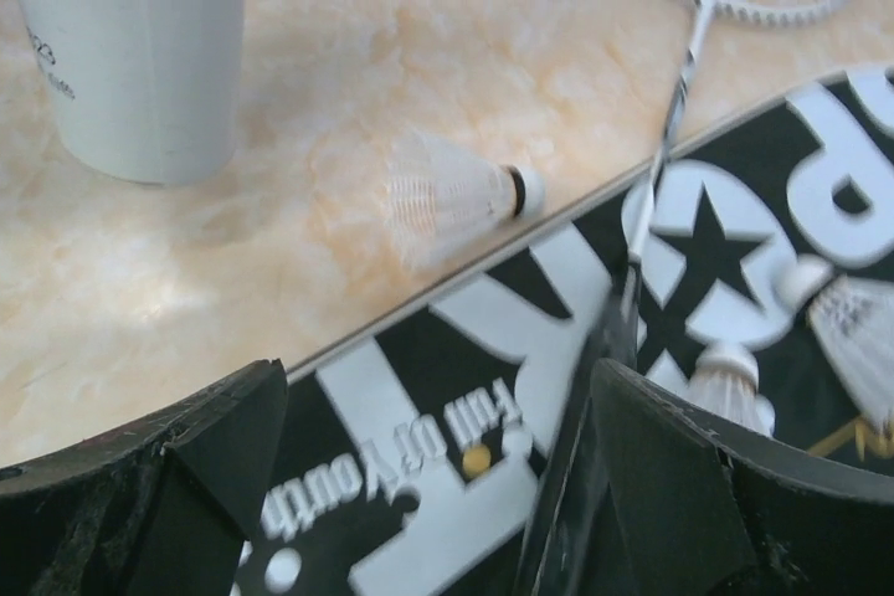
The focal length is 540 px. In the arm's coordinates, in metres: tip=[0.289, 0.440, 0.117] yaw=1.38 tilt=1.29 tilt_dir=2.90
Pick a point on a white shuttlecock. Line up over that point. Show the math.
White shuttlecock: at (489, 193)
Spot straight below the gripper: (403, 433)
Error right in the picture: about 0.038 m
Error up in the picture: about 0.118 m
Picture right, in the arm's axes = (cos(yaw), sin(yaw)) = (cos(1.38), sin(1.38)) = (0.190, 0.982)
Picture up, in the arm's axes = (-sin(yaw), cos(yaw)) = (-0.982, 0.190)
Move = error right * picture right + error up * picture up = 0.038 * (0.190, 0.982) + 0.118 * (-0.982, 0.190) = (-0.109, 0.060) m
New position = tip + move = (0.289, 0.440) + (-0.109, 0.060) = (0.180, 0.500) m
Length of the move = sqrt((-0.109)^2 + 0.060^2) = 0.124 m
Lined up to begin with (within 0.02 m)? 0.124 >= 0.02, so no
